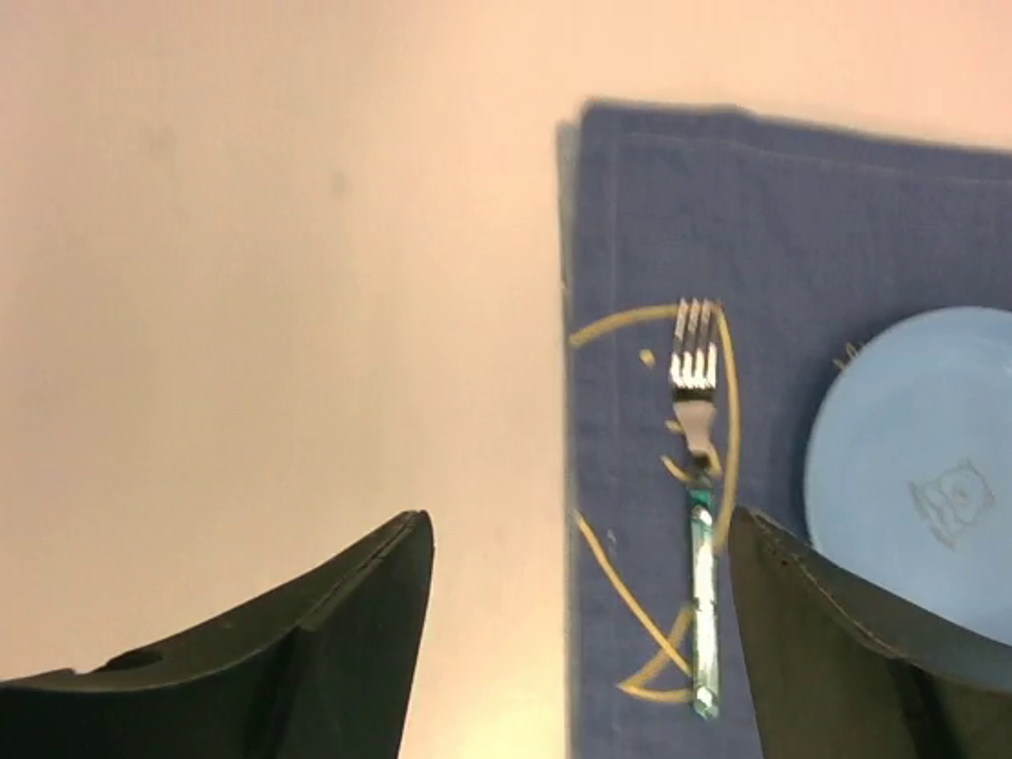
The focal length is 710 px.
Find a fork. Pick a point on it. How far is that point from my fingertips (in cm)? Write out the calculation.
Where the fingertips would meet: at (578, 529), depth ≈ 14.9 cm
Fork: at (696, 350), depth ≈ 38.2 cm
Forward = object depth − fingertip depth = 38.2 − 14.9 = 23.3 cm
Right of the fingertips ≈ 6.5 cm
Down from the fingertips ≈ -6.6 cm
Distance = √(forward² + right² + down²) = √(23.3² + 6.5² + (-6.6)²) = 25.1 cm
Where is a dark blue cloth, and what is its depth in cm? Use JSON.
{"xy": [825, 235], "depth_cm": 39.6}
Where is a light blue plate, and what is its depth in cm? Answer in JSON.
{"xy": [974, 483], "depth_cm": 39.2}
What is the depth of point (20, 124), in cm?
35.5
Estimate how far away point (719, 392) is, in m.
0.382
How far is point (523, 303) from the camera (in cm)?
37.6
